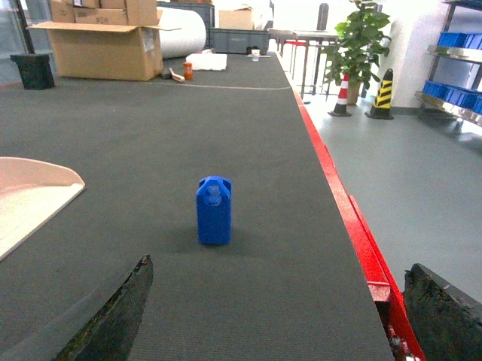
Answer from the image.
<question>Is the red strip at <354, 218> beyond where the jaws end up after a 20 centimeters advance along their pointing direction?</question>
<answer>Yes</answer>
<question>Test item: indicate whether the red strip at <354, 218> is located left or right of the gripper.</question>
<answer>Right</answer>
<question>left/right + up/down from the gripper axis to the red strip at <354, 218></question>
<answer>16.4 centimeters right, then 22.5 centimeters down</answer>
